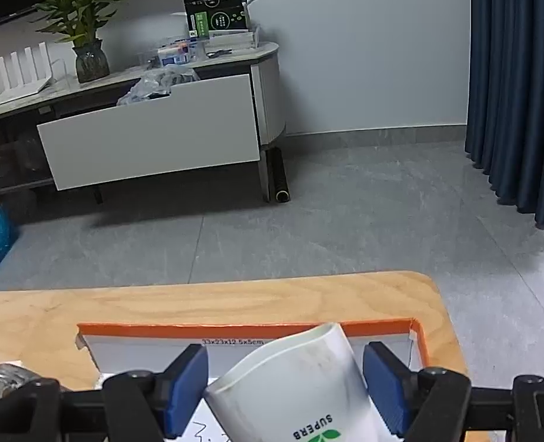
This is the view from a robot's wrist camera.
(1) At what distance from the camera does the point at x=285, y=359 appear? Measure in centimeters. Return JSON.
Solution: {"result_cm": 11.9}
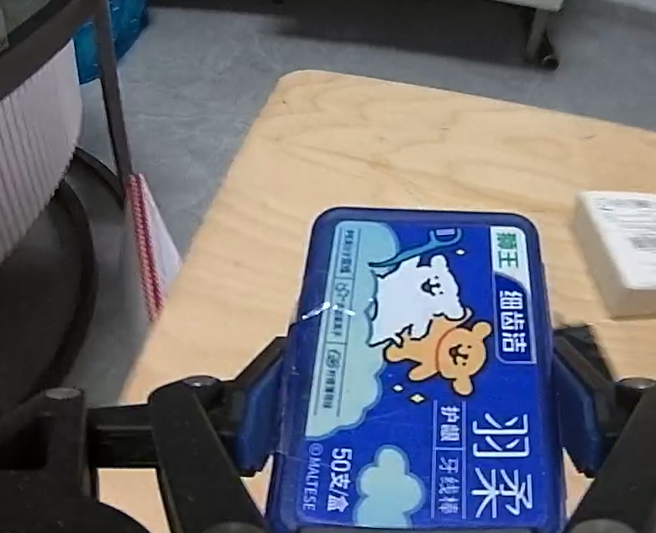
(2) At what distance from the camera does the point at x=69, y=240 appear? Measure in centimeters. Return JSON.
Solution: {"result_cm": 83.8}
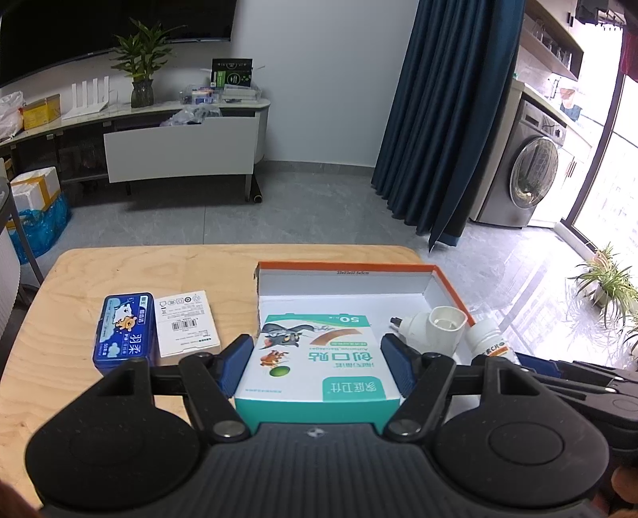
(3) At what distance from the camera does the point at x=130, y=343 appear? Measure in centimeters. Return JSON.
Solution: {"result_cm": 22.6}
